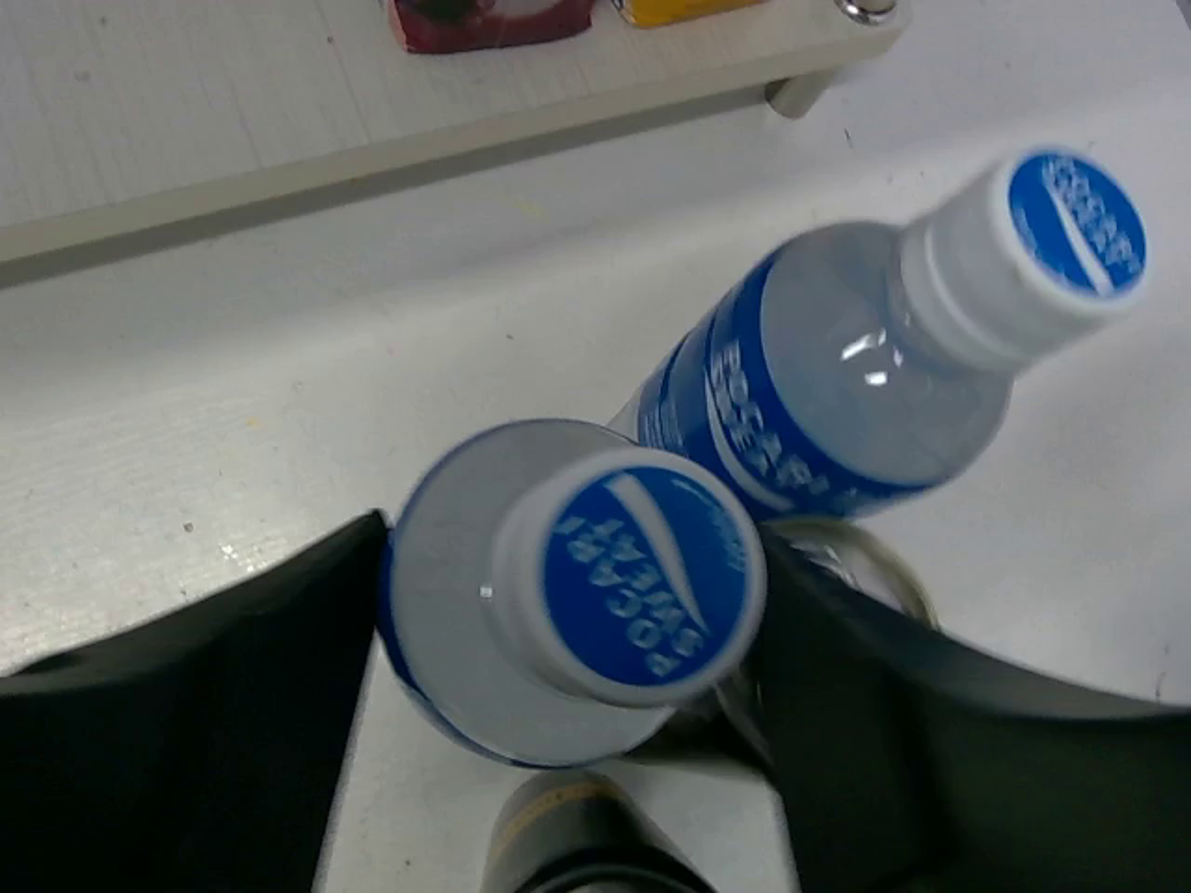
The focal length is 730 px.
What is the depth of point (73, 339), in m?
0.263
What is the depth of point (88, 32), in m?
0.222
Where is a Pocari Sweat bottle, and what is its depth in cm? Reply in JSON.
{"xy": [842, 386], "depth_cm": 13.5}
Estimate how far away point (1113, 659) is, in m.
0.335
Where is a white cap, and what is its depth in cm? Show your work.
Location: (1028, 261)
Edges: (979, 178), (1067, 341)
Apparent size = sqrt((1067 - 979)^2 + (341 - 178)^2) = 185 px
Physical size: about 2.8 cm
Distance = focal length * physical size / apparent size = 730 * 2.8 / 185 = 11.0 cm
